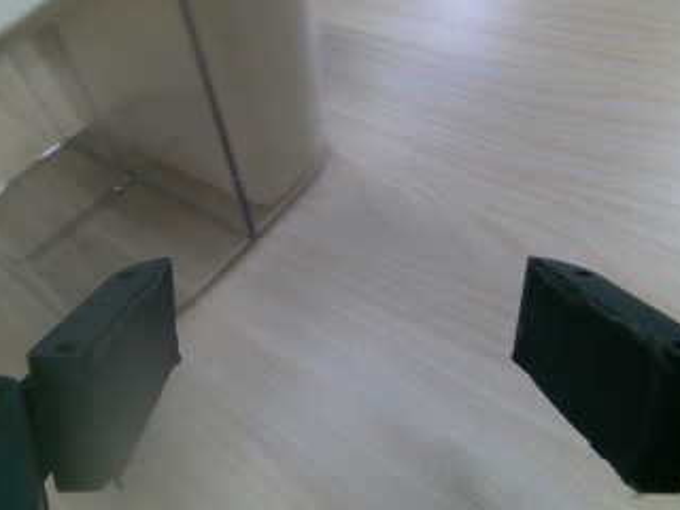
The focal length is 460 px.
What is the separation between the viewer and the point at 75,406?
0.204 feet

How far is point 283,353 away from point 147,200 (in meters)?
0.114

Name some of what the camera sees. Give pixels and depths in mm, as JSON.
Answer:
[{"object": "bin", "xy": [249, 96], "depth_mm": 170}]

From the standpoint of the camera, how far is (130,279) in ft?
0.270

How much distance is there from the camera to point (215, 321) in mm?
179

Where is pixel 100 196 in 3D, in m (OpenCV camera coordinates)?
(-0.123, -0.030, 0.229)

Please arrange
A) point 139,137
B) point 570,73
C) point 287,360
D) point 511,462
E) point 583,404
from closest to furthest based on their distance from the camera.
point 583,404 → point 511,462 → point 287,360 → point 139,137 → point 570,73

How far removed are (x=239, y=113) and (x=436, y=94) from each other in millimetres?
132

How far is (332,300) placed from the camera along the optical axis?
7.14 inches

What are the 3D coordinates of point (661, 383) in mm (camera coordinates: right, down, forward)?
(46, 18, 69)

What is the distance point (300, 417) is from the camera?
153mm

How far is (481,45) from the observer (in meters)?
0.289

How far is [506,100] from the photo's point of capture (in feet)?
0.828

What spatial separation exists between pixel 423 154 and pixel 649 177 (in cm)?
9.7

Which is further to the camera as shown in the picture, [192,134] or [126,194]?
[126,194]

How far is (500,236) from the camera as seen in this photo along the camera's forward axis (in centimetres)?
19.5

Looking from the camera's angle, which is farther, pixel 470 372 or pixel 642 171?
pixel 642 171

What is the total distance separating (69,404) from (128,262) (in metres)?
0.152
